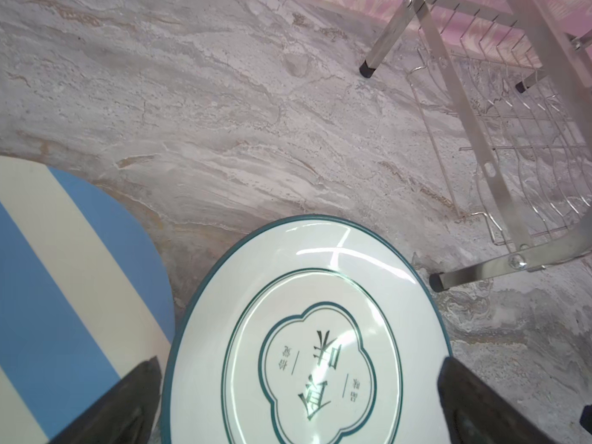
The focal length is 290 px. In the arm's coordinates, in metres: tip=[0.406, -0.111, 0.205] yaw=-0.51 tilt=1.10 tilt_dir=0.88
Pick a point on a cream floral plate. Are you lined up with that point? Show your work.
Cream floral plate: at (312, 348)
Where the gripper would land if lowered straight down: (239, 398)
Offset right in the picture ≈ 0.049 m
Offset up in the picture ≈ 0.029 m
Picture right, in the arm's axes = (cos(yaw), sin(yaw)) = (cos(-0.51), sin(-0.51)) = (0.873, -0.488)
Picture up, in the arm's axes = (-sin(yaw), cos(yaw)) = (0.488, 0.873)
Move = offset right · picture right + offset up · picture up = 0.049 · (0.873, -0.488) + 0.029 · (0.488, 0.873) = (0.057, 0.001) m
New position = tip + move = (0.406, -0.111) + (0.057, 0.001) = (0.463, -0.110) m
Length of the move = √(0.057² + 0.001²) = 0.057 m
Lined up (within 0.02 m)? 0.057 ≥ 0.02, so no
